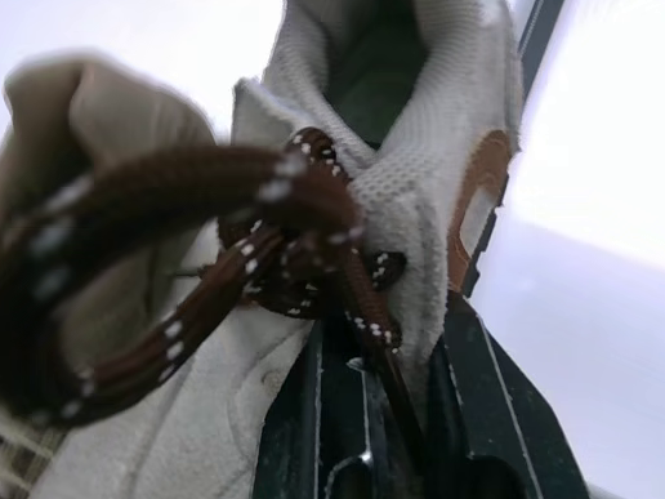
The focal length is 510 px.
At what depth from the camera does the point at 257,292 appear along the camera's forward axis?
75 mm

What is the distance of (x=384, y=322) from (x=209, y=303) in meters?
0.024

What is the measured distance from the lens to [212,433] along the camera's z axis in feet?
0.277

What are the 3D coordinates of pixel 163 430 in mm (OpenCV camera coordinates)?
(-32, 34, 95)

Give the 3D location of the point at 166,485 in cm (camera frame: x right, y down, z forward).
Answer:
(-2.7, 3.9, 8.3)

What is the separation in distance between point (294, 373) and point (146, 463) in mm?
36

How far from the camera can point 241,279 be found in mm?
70

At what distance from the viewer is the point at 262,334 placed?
0.315 ft

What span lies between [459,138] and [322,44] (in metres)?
0.044

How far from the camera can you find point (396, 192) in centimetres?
7.1

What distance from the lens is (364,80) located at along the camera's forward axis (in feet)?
0.379

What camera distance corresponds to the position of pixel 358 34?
0.114 metres

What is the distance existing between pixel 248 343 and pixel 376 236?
38 mm

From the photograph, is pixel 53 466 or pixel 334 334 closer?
pixel 334 334

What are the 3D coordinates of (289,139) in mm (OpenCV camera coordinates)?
(-7, -18, 83)

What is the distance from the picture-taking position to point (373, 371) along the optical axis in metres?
0.070

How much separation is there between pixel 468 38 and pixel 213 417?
0.264 feet

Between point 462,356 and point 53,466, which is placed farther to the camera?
point 53,466

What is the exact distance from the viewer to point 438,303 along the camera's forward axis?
2.88 inches

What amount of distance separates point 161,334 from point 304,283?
2.1 cm

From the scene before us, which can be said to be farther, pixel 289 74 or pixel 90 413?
pixel 289 74
